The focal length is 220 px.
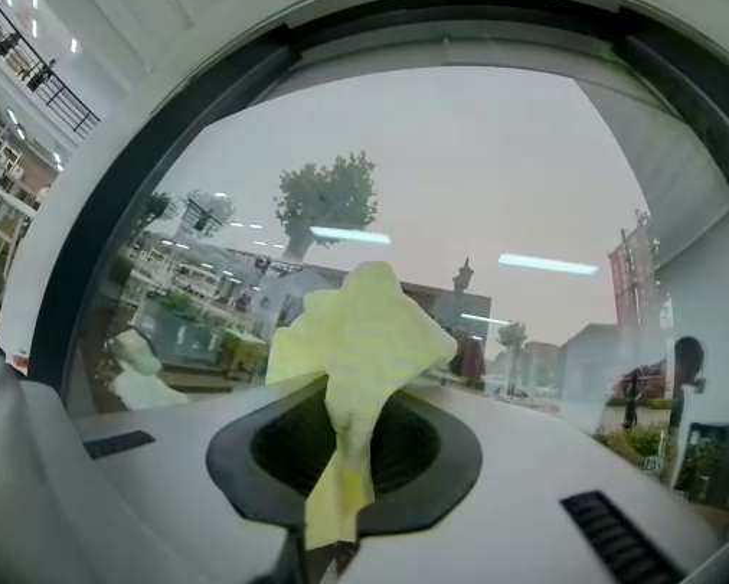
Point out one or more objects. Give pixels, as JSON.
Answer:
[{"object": "cloth", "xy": [359, 326]}]

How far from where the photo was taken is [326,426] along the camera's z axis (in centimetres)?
8.3

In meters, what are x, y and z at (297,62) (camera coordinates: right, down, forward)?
(-0.362, -1.231, 0.758)

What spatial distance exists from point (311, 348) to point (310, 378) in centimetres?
1.4

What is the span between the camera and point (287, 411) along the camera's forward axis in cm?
7.0

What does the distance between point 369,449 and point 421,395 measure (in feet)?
0.104

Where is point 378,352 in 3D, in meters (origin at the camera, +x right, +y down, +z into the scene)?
(0.005, 0.023, 0.080)

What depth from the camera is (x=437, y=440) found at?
0.065 metres

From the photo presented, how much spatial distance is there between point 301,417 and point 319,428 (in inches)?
0.43

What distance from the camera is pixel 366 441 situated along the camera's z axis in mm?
78

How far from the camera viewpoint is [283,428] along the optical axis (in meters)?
0.070

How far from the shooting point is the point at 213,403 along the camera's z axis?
6.8cm

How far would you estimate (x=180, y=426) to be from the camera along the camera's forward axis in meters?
0.055

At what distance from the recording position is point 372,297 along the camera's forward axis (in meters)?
0.085
